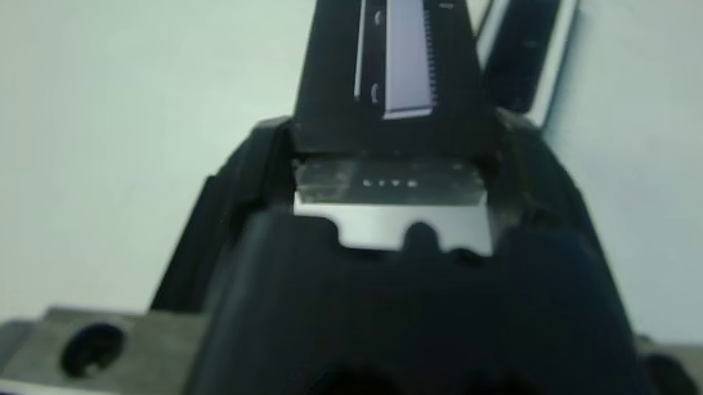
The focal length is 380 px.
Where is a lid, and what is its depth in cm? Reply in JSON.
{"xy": [393, 55], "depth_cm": 11.6}
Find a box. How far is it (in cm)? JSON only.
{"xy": [572, 17], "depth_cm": 22.2}
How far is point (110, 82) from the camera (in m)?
0.29
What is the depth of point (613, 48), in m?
0.23
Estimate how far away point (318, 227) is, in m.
0.06
